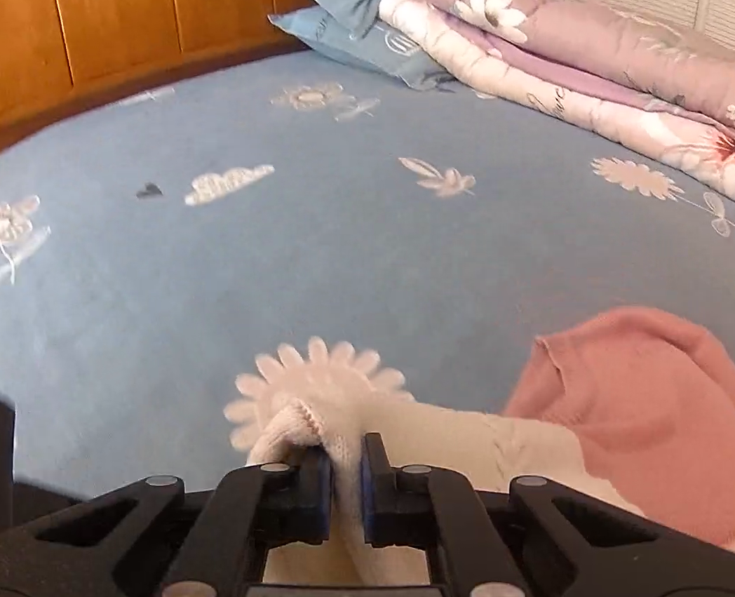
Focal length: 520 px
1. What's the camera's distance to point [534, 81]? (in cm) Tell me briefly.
From the viewpoint of this photo, point [534, 81] is 87.6 centimetres away.
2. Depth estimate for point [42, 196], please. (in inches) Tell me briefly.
The camera sees point [42, 196] at a depth of 26.8 inches.
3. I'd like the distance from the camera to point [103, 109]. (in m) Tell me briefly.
The distance from the camera to point [103, 109] is 0.969 metres.
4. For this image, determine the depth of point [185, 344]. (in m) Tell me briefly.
The range from the camera to point [185, 344] is 0.445 metres.
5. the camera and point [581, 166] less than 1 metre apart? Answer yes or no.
yes
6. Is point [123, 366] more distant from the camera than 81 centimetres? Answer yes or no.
no
